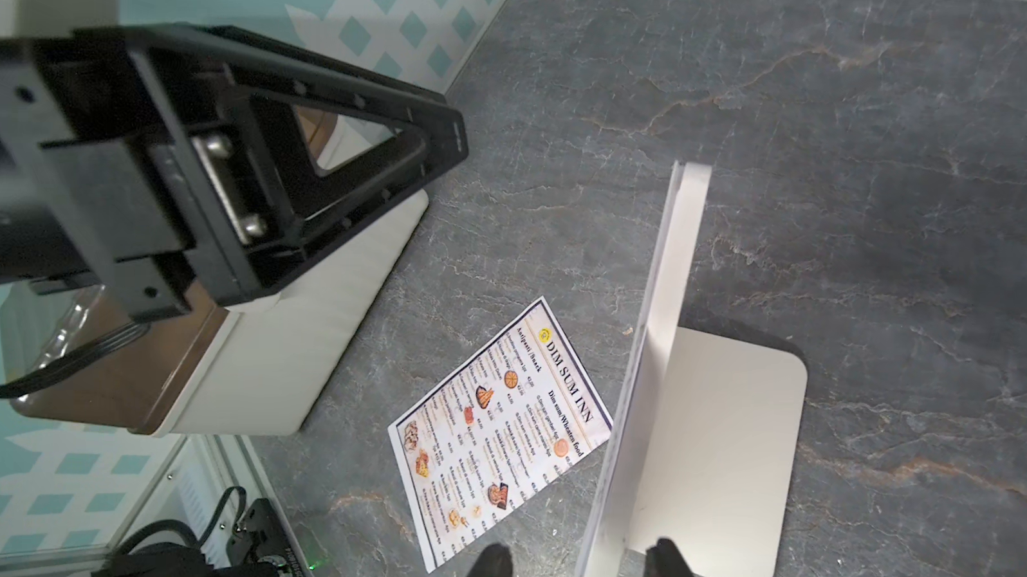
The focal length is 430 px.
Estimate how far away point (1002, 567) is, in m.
0.234
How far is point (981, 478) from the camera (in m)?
0.247
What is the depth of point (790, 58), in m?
0.365
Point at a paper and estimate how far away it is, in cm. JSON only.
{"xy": [513, 417], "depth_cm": 38.8}
